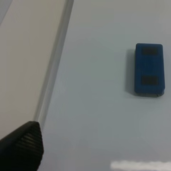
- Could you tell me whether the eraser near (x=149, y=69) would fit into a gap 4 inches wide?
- yep
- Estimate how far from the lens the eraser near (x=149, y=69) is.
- 41.9 centimetres
